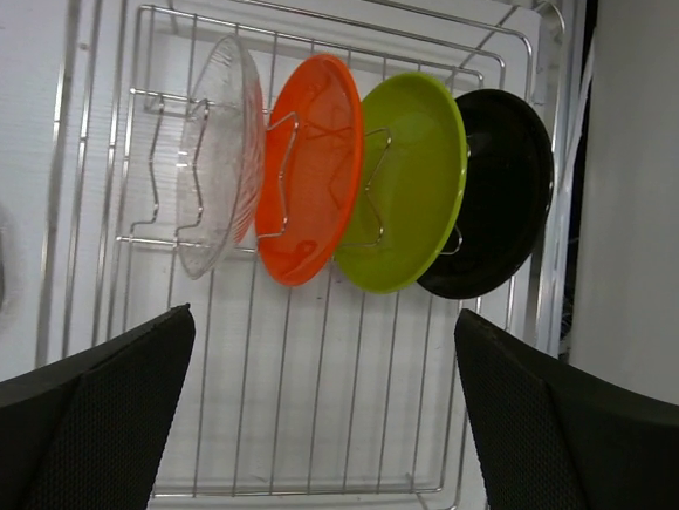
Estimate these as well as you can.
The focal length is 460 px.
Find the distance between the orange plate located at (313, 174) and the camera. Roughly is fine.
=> 29 centimeters.
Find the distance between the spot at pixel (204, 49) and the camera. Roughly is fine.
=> 37 centimeters.
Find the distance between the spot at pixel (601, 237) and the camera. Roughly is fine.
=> 47 centimeters.
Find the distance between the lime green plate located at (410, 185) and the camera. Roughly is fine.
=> 30 centimeters.
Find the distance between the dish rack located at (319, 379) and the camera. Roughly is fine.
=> 39 centimeters.
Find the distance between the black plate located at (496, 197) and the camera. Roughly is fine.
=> 30 centimeters.
